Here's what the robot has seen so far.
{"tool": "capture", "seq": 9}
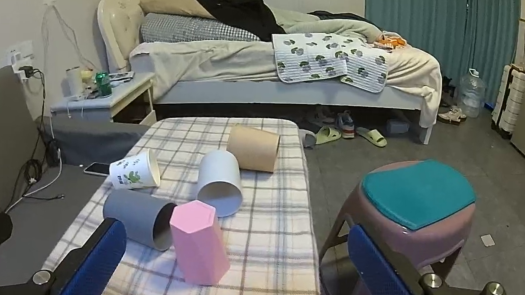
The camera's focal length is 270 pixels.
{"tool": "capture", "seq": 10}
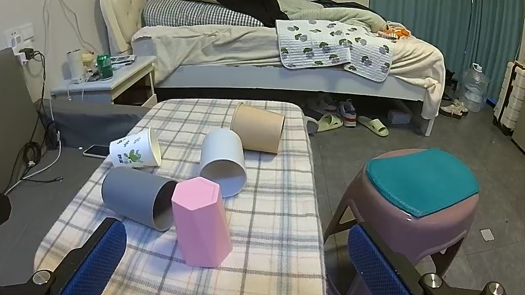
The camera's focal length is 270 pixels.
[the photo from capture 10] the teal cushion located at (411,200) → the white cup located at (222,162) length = 37 centimeters
